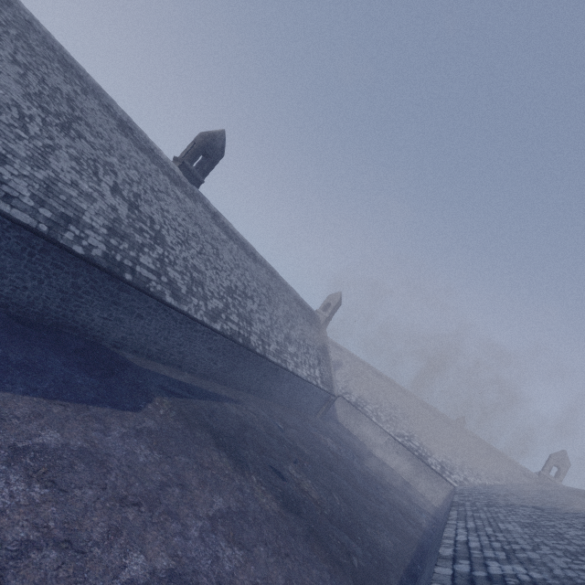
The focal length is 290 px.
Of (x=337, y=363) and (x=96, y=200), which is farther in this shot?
(x=337, y=363)

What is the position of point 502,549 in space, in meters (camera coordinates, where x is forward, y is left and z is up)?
(7.52, -5.40, -6.62)

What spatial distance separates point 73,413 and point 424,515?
27.1 m

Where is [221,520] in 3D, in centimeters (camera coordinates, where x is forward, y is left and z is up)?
(782, 189, -609)

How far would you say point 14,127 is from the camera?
31.9ft

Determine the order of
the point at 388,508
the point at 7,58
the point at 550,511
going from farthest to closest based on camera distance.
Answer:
the point at 388,508 > the point at 550,511 > the point at 7,58

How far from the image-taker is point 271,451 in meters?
14.4

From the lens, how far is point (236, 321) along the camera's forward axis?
18.4 m

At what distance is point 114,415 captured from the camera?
28.7ft

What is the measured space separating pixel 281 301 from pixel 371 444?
75.3 ft

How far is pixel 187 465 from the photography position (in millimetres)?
8945

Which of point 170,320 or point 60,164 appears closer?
point 60,164

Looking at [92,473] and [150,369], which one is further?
[150,369]

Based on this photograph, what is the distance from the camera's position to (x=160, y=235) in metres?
14.6

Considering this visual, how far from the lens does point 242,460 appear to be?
1158cm

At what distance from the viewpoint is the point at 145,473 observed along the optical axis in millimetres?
7523

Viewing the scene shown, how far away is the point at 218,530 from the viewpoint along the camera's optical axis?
7434 millimetres

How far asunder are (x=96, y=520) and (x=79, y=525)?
341mm

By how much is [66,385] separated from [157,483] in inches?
156

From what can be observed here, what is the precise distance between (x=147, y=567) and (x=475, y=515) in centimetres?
1388

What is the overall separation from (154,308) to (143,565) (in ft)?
32.1

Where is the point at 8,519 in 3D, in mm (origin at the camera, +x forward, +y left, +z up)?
(4664, 4526, -3622)

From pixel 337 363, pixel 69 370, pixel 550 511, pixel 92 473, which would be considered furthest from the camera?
pixel 337 363
